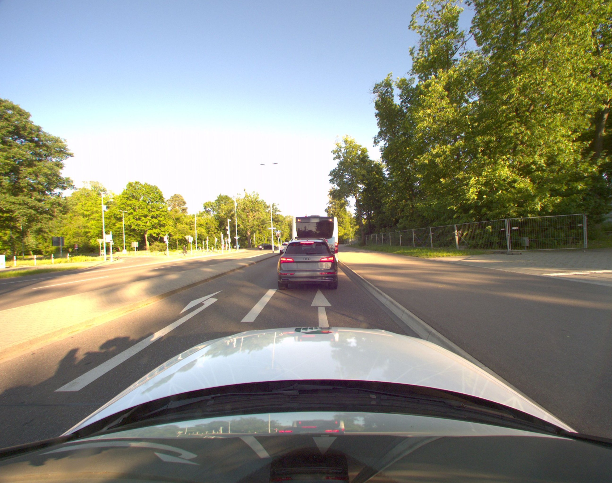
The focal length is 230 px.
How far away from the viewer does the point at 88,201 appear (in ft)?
235

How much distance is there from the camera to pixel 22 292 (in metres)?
7.81

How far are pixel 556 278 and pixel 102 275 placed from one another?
1849 cm

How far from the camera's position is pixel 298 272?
6.64 metres

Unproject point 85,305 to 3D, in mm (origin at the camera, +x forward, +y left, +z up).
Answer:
(5258, 5172, -1473)

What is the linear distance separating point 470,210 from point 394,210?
1868 centimetres

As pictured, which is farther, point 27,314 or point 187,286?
point 187,286

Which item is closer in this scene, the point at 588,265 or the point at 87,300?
the point at 87,300

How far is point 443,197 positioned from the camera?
67.0 feet

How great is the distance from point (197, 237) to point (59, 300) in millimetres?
76680

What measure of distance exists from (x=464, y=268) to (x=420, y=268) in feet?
5.08

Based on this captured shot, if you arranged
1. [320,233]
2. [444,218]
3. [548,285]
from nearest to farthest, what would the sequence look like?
[548,285] < [320,233] < [444,218]

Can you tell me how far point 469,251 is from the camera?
47.5ft

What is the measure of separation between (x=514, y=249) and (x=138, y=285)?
65.1 feet

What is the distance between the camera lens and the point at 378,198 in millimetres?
39782

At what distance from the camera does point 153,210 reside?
67.2 m

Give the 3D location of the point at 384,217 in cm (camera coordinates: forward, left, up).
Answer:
(3535, -1154, 346)

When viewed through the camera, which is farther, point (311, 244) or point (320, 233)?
point (320, 233)

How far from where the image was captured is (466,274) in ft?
25.0

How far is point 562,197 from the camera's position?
12.7 metres

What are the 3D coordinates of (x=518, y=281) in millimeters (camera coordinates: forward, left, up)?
(6176, -5627, -1091)

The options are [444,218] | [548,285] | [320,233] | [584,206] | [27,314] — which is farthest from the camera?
[444,218]

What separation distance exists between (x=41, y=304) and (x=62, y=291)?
10.2ft
